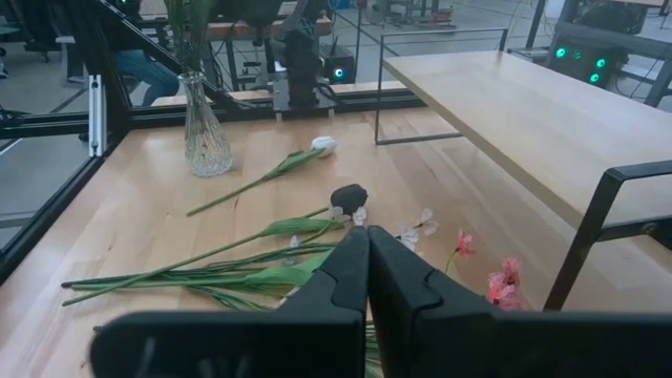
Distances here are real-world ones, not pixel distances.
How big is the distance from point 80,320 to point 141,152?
1.132ft

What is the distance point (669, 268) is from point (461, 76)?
0.31 metres

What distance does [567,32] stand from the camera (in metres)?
3.07

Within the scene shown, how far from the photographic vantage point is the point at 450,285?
6.9cm

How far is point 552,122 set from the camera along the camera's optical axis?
1.026ft

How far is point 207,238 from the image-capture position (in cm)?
40.3

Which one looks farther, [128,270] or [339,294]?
[128,270]

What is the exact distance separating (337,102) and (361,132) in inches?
4.77

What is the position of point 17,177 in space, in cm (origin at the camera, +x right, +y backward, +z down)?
(-49.7, -52.9, -1.3)

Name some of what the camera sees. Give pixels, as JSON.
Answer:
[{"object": "clear vase", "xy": [207, 134]}]

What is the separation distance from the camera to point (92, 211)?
450 millimetres

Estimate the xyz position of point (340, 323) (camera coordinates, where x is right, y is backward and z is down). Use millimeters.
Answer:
(1, -34, 14)

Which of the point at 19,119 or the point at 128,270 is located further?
the point at 19,119

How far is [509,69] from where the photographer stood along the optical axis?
45.6 centimetres

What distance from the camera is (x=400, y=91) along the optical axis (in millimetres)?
759

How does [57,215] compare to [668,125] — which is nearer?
[668,125]

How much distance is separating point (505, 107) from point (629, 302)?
22.0 cm

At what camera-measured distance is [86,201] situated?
18.53 inches
